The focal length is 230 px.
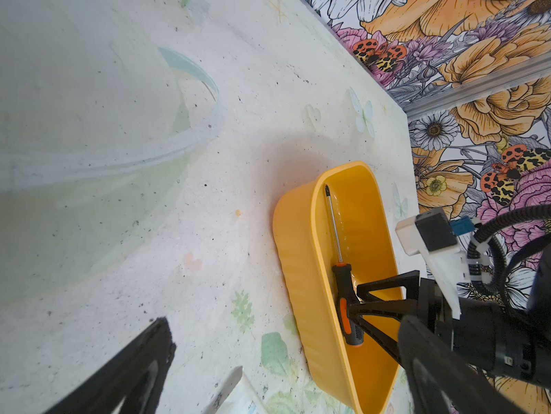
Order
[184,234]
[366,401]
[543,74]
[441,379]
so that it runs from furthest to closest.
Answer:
[543,74] → [366,401] → [184,234] → [441,379]

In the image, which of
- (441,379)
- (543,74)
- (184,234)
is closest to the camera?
(441,379)

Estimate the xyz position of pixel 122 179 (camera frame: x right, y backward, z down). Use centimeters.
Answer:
(-10.4, -16.4, -1.8)

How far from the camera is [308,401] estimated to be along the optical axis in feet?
0.859

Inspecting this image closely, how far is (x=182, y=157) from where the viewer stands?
19.5 centimetres

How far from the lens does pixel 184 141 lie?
198 mm

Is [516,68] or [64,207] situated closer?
[64,207]

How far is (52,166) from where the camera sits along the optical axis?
0.141m

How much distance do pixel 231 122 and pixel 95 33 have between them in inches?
4.39

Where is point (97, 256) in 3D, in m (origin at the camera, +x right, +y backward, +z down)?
(-0.110, -0.150, 0.029)

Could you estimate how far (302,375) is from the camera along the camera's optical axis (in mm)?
261

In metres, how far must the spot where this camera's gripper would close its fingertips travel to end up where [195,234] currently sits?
0.125

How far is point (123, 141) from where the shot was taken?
6.58 inches

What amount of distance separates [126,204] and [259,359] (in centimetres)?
17.2

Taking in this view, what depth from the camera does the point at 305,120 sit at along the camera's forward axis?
32.2 cm

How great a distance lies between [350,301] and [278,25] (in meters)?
0.354

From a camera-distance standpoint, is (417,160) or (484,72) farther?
(417,160)

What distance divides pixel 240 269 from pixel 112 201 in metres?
0.113

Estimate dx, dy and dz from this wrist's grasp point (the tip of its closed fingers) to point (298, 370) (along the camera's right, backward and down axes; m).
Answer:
(0.021, -0.161, 0.117)

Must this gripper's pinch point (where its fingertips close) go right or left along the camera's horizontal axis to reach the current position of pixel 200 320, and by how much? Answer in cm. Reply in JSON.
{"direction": "left", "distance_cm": 6.3}

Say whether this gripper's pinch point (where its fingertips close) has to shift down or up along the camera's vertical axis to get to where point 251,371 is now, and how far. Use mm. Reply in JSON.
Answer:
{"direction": "down", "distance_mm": 91}

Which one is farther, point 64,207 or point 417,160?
point 417,160

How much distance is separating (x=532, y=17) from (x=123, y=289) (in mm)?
792

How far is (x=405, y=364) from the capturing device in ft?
0.306

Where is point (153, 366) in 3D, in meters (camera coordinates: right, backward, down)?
(-0.043, -0.086, 0.053)

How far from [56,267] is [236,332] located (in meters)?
0.135

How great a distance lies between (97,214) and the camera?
0.502 ft
